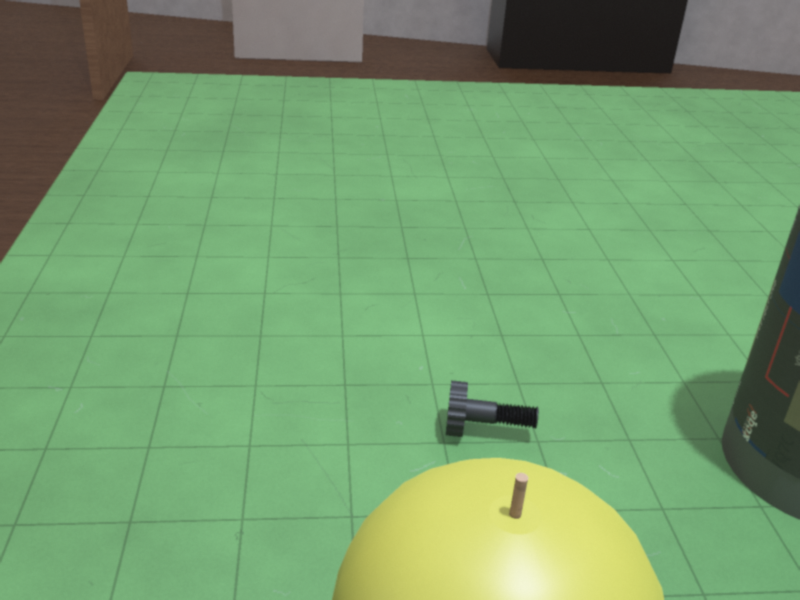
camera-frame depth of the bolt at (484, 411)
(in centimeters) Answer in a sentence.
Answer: The depth of the bolt at (484, 411) is 28.4 cm.
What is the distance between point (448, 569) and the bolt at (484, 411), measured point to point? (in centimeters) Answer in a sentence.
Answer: distance from point (448, 569) to the bolt at (484, 411) is roughly 12.7 cm
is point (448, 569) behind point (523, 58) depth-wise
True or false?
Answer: False.
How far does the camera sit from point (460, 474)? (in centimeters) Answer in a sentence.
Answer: From the lens, point (460, 474) is about 18.1 cm away.
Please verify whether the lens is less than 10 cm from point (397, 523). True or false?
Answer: False.
